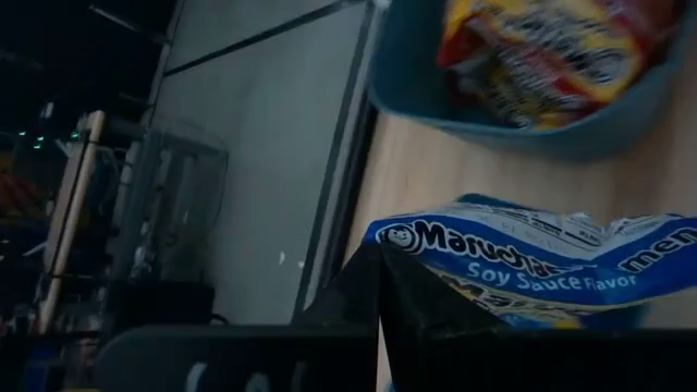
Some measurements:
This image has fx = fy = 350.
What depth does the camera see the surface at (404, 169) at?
Maybe 394mm.
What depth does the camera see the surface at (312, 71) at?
Maybe 2020mm.
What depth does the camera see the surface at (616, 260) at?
Maybe 123mm.
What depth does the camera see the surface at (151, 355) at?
Maybe 34mm.
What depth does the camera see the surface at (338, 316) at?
Maybe 62mm.
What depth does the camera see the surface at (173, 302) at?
Maybe 2174mm.
